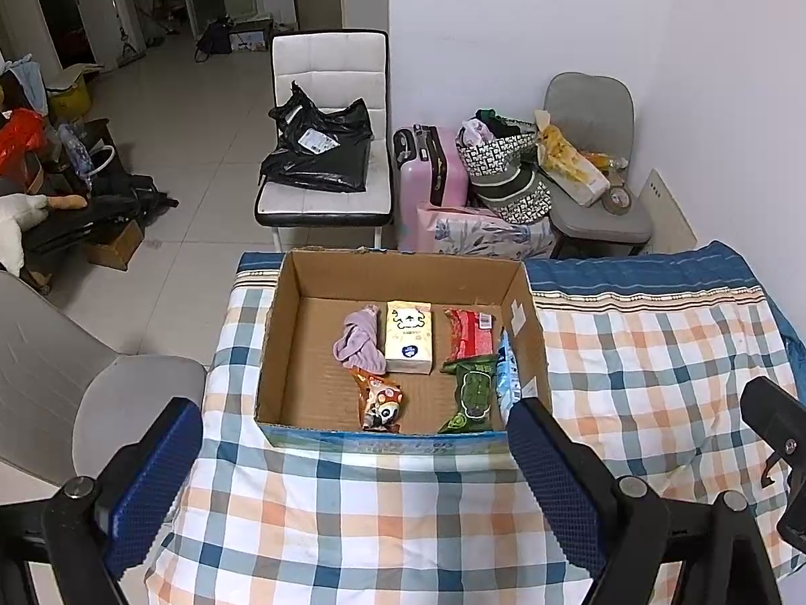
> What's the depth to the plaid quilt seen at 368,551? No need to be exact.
Approx. 41 centimetres
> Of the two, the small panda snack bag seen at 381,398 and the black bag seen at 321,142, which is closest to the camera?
The small panda snack bag
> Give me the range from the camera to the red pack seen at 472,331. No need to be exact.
Approx. 57 centimetres
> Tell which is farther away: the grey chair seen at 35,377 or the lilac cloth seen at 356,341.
The grey chair
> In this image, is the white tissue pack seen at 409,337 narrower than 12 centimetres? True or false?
True
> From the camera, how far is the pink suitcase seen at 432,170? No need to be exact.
Approx. 128 centimetres
